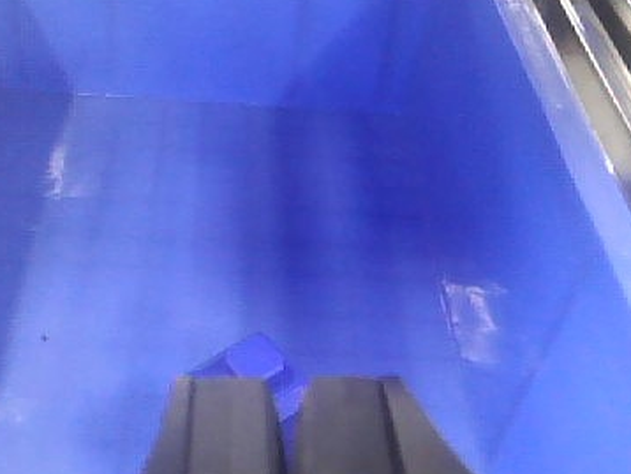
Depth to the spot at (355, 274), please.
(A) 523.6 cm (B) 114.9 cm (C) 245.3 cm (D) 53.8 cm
D
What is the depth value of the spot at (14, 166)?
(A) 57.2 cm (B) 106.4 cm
A
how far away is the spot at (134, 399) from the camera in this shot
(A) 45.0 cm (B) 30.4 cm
A
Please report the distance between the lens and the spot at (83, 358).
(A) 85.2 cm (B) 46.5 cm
B
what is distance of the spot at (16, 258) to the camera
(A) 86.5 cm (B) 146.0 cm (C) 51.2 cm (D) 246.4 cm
C
